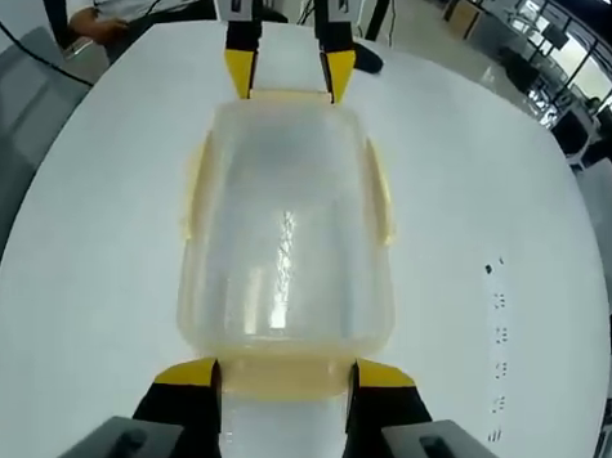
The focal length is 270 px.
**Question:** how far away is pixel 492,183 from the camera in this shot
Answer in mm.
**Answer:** 347 millimeters

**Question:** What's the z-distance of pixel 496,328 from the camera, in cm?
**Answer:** 24.4 centimeters

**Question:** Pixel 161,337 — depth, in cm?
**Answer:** 18.7 centimeters

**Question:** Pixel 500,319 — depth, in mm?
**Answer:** 250 millimeters

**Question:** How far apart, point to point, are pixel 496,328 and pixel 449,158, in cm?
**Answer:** 23.7 centimeters

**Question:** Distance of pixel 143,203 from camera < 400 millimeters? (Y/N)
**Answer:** Y

